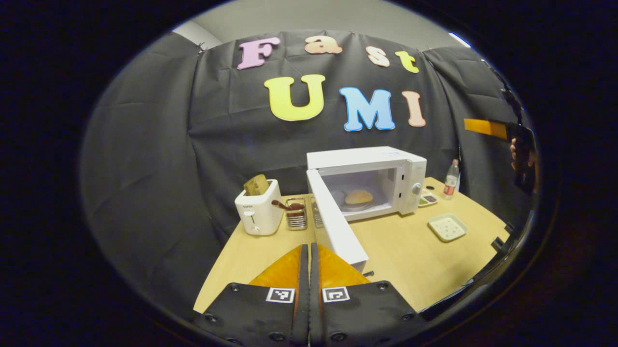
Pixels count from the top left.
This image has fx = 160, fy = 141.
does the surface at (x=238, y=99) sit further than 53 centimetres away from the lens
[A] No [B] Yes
B
